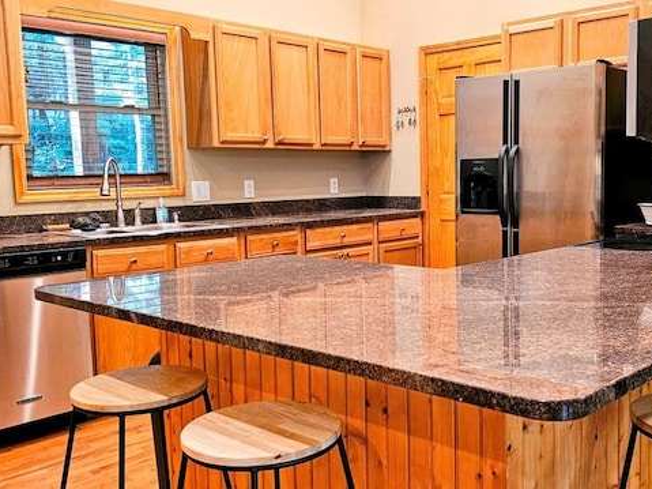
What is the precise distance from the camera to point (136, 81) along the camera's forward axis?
416 cm

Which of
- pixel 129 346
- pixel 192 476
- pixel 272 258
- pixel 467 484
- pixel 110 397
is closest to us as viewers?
pixel 467 484

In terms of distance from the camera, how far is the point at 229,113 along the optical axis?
13.9ft

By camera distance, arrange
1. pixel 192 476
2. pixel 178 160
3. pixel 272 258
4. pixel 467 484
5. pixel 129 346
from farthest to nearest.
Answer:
pixel 178 160 > pixel 129 346 > pixel 272 258 > pixel 192 476 > pixel 467 484

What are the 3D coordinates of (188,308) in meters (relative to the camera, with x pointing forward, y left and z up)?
(1.67, 0.33, -0.15)

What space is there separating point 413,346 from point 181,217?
328 centimetres

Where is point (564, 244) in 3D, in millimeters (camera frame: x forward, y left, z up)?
(3714, -1293, 0)

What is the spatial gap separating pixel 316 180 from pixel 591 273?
131 inches

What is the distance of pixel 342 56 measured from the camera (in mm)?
4913

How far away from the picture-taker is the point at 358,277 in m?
2.08

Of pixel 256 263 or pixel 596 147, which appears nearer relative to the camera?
pixel 256 263

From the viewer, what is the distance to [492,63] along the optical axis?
4.72m

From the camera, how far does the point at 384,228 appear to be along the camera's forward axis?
485 cm

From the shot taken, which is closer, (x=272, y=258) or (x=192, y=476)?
(x=192, y=476)

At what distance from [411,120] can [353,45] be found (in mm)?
705

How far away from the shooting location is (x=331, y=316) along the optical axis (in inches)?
60.2

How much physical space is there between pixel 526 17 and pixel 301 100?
5.20 feet

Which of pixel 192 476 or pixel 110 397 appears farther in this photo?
pixel 192 476

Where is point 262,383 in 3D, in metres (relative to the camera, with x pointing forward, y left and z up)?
(1.91, 0.18, -0.38)

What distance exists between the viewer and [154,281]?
84.3 inches

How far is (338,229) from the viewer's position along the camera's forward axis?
4.51m

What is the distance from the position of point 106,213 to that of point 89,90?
27.5 inches

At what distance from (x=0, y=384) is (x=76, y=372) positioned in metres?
0.34
